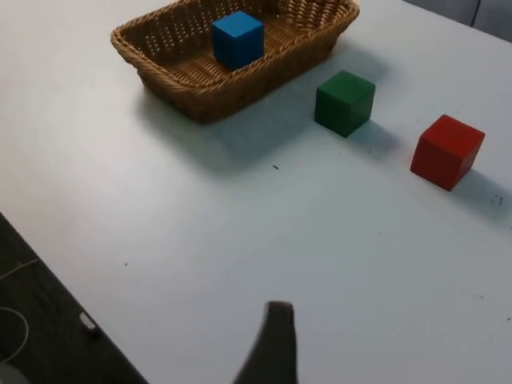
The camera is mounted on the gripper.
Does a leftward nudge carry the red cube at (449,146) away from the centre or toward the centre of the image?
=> toward the centre
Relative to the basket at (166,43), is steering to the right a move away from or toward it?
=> away from
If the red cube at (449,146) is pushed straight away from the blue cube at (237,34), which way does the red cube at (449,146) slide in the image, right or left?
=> right
